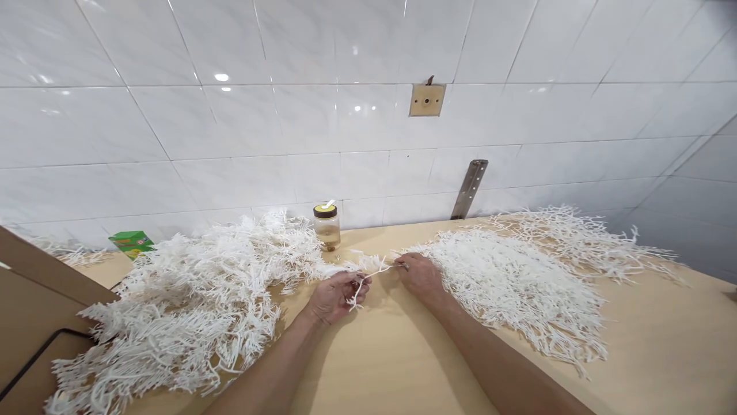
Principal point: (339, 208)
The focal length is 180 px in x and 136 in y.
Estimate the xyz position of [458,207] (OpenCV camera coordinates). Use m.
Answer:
(0.462, -0.004, 0.710)

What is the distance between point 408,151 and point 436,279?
1.492 feet

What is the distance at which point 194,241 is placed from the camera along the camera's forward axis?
589 mm

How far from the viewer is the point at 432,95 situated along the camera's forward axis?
465mm

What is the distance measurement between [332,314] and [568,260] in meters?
0.673

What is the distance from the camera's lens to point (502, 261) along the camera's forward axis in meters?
0.462

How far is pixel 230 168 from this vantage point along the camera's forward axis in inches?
19.93

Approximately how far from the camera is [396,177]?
600 mm

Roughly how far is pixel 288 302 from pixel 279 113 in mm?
584

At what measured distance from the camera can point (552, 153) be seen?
644 mm

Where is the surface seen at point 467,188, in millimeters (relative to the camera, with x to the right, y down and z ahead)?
(459, -97, 656)

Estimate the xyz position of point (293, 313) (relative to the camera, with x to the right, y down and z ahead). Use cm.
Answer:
(-9.7, 28.7, 37.7)

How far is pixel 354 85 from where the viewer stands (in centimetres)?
43.3

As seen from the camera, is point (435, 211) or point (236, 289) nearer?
point (236, 289)

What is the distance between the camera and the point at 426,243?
22.44 inches

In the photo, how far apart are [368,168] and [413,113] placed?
0.717 feet

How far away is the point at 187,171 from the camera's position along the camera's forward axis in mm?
496

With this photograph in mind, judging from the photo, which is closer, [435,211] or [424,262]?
[424,262]

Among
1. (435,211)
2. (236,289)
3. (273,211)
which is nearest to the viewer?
(236,289)

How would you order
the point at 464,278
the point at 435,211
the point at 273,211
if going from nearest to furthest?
the point at 464,278
the point at 273,211
the point at 435,211

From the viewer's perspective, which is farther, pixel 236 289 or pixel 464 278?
pixel 464 278

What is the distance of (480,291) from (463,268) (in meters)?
0.063

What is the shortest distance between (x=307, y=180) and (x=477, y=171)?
566 mm
